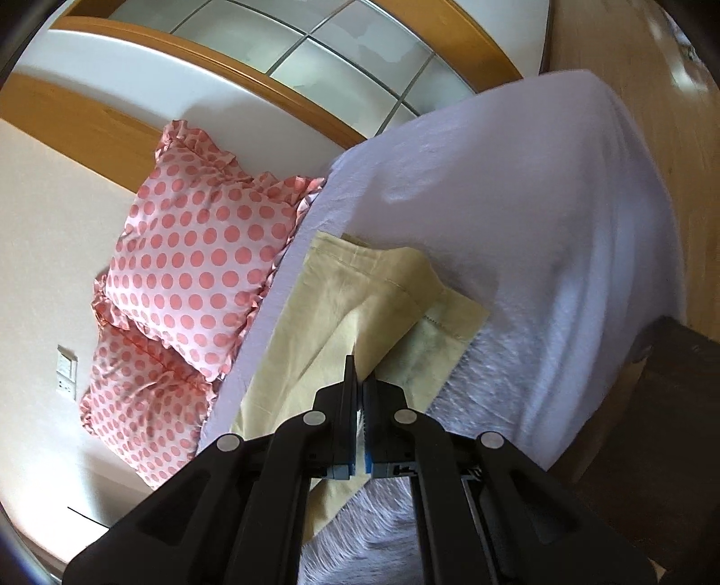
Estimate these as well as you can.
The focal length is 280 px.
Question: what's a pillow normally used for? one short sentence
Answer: it's used to support your head while resting or sleeping.

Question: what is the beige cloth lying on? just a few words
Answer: a bed with a lavender cover

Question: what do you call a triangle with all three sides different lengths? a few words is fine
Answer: a scalene triangle

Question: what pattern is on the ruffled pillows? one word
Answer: polka-dot

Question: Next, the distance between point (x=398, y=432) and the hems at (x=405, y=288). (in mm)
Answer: ~69 millimetres

